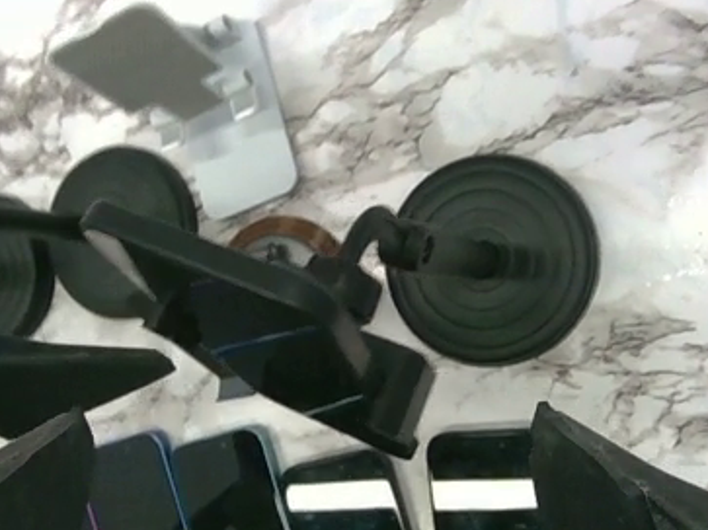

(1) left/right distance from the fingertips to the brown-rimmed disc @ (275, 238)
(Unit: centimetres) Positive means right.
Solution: -3.0
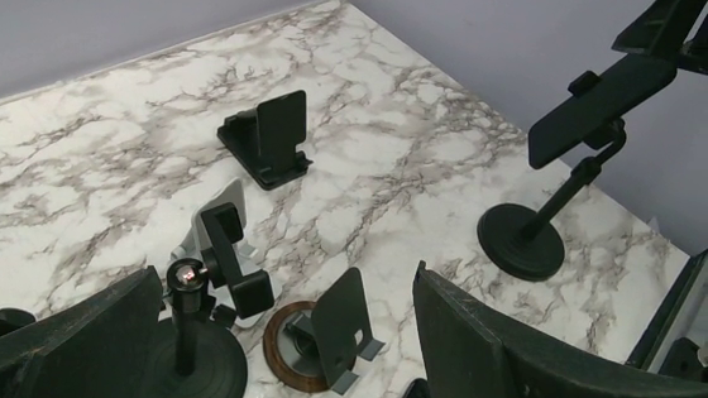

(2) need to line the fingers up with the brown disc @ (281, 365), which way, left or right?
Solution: left
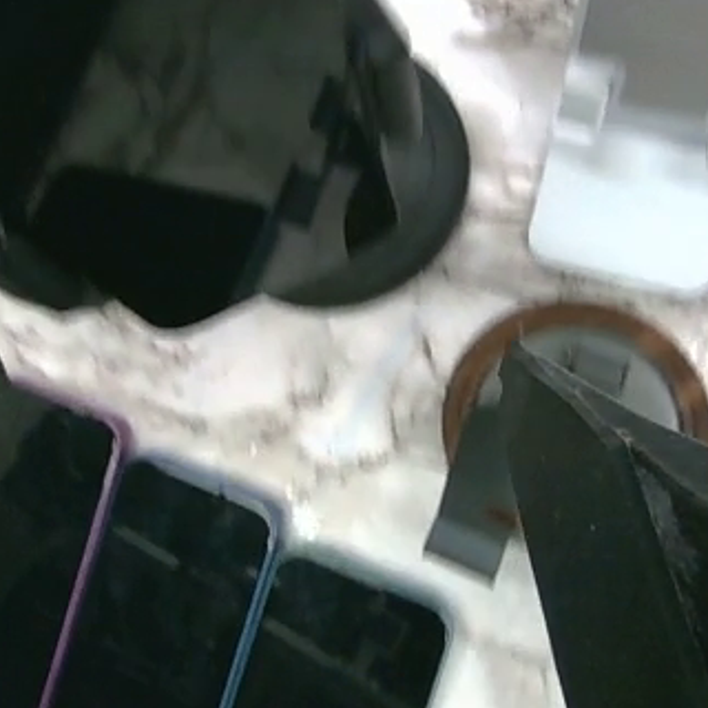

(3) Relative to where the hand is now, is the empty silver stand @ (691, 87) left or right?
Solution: right
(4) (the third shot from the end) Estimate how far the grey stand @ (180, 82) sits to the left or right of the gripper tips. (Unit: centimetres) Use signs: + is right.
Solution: -7.7
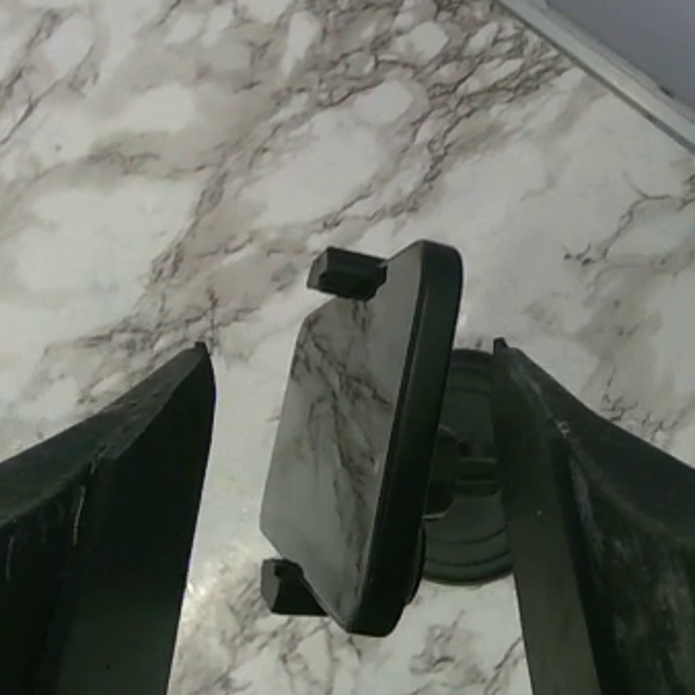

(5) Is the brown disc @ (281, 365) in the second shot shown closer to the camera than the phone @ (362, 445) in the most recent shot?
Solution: No.
